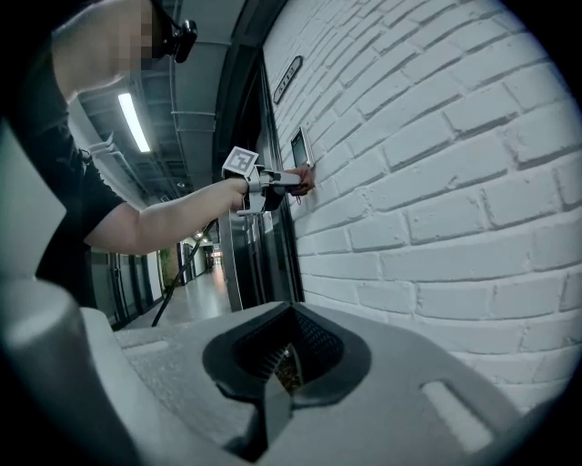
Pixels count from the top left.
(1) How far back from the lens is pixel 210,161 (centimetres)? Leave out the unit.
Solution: 225.0
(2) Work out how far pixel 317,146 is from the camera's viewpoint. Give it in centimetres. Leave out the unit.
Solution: 34.9
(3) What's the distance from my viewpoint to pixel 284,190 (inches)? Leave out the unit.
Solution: 14.7
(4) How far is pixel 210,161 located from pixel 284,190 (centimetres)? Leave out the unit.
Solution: 272.6
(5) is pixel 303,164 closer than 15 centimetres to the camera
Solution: No
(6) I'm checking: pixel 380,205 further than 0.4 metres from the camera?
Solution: No
